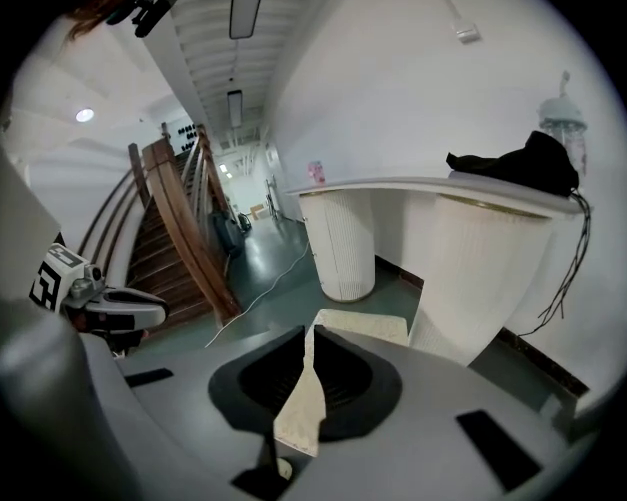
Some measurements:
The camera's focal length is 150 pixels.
Input: What's the depth of the spot at pixel (263, 132) in this frame? Measure in feet.
Output: 9.0 ft
Input: From the camera, how far is the spot at pixel (279, 247)? Measure in feet.
Output: 6.8 ft
Input: How far do you reckon the spot at pixel (233, 140) is from the spot at pixel (438, 234)? Measure in feet.
Output: 14.6 ft
